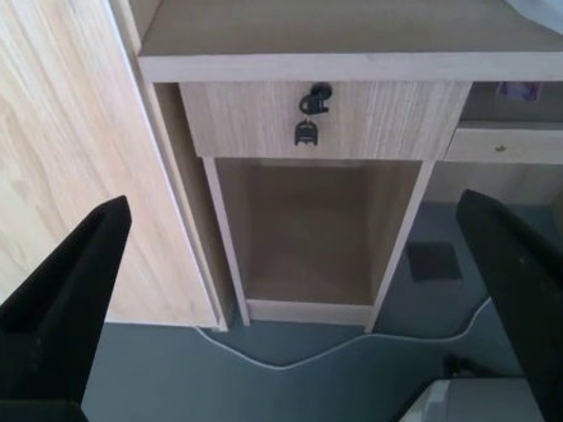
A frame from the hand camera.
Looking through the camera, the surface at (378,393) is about 87.9 centimeters away.
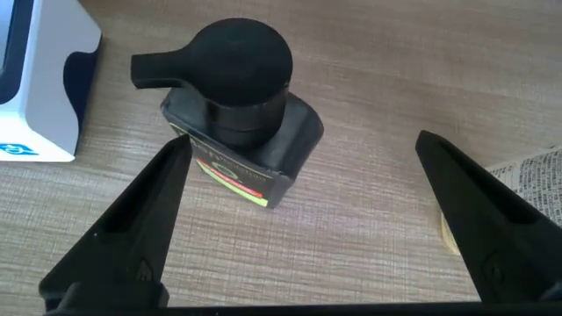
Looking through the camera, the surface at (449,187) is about 9.7 centimeters away.
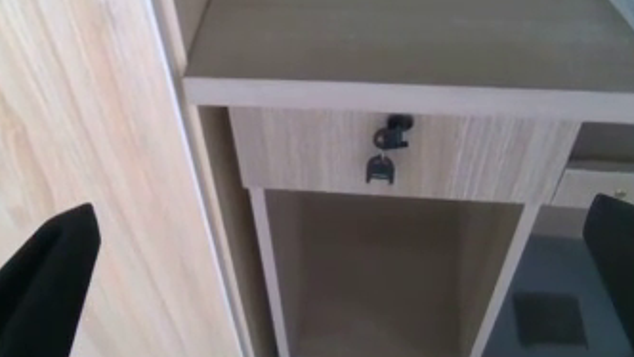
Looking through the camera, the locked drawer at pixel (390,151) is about 57.4 centimeters away.
